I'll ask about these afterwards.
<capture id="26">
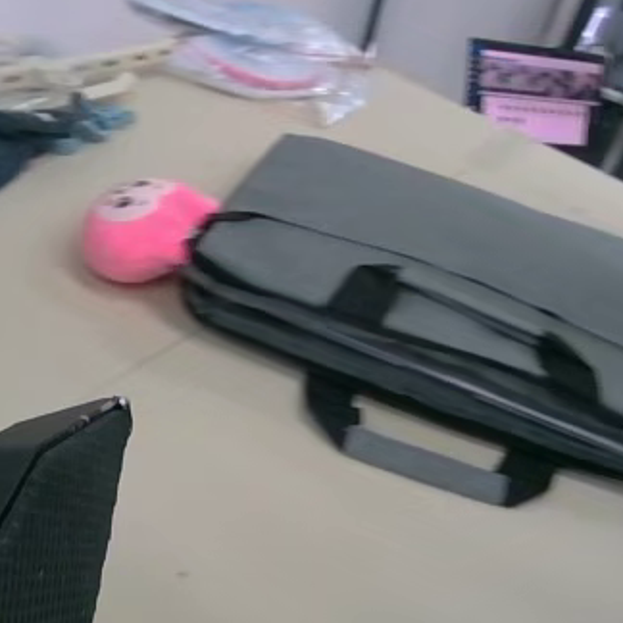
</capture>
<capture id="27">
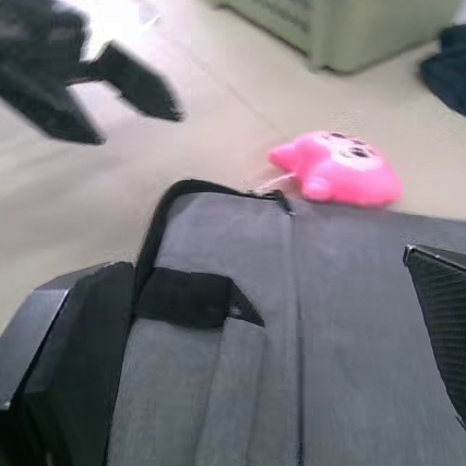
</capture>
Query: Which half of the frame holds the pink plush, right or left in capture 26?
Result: left
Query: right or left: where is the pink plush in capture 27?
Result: right
